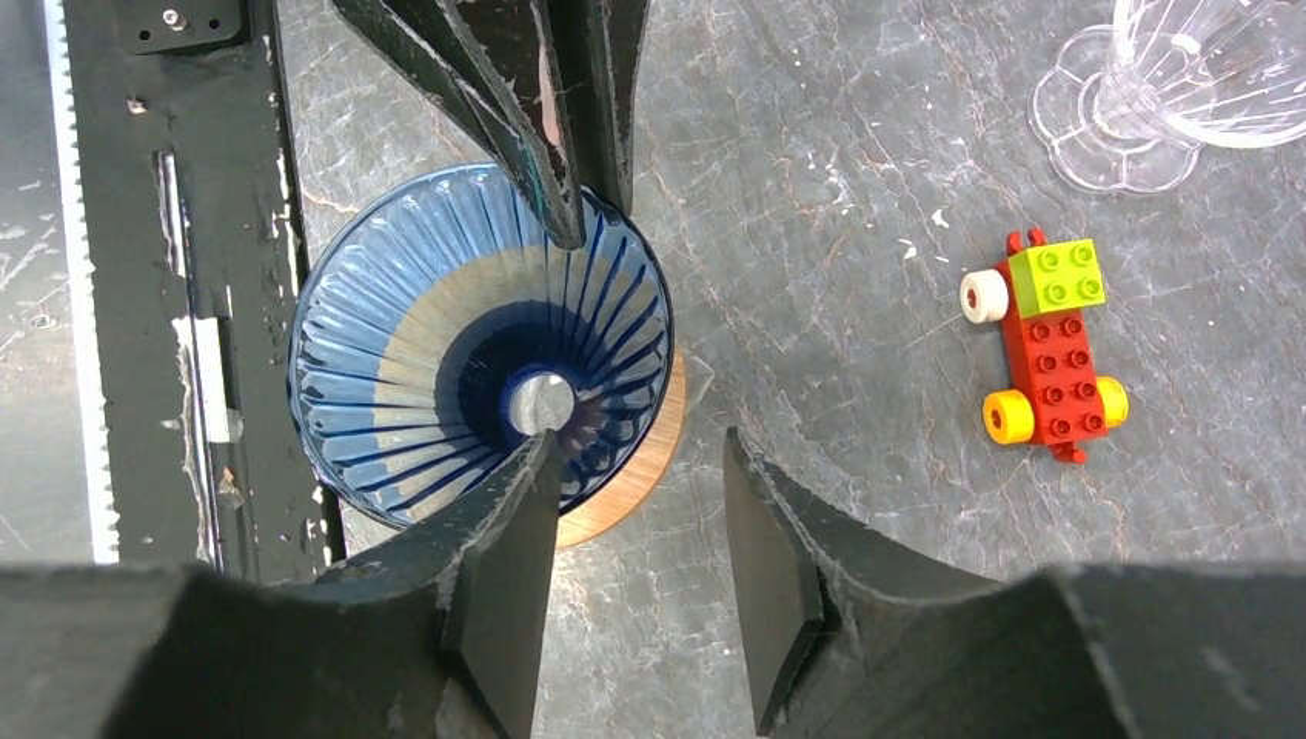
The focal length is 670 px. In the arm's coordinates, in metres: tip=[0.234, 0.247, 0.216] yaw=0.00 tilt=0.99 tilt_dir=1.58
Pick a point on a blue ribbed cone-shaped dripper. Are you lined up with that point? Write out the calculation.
Blue ribbed cone-shaped dripper: at (450, 311)
Where the gripper would land, going straight down: (650, 442)
Offset right in the picture ≈ -0.056 m
Offset up in the picture ≈ 0.039 m
Picture right, in the arm's axes = (cos(yaw), sin(yaw)) = (cos(0.00), sin(0.00)) = (1.000, 0.000)
Picture up, in the arm's axes = (-sin(yaw), cos(yaw)) = (0.000, 1.000)
Move = offset right × picture right + offset up × picture up = -0.056 × (1.000, 0.000) + 0.039 × (0.000, 1.000) = (-0.056, 0.039) m
New position = tip + move = (0.234, 0.247) + (-0.056, 0.039) = (0.178, 0.286) m
Length of the move = √((-0.056)² + 0.039²) = 0.068 m
Lined up (within 0.02 m)? 0.068 ≥ 0.02, so no
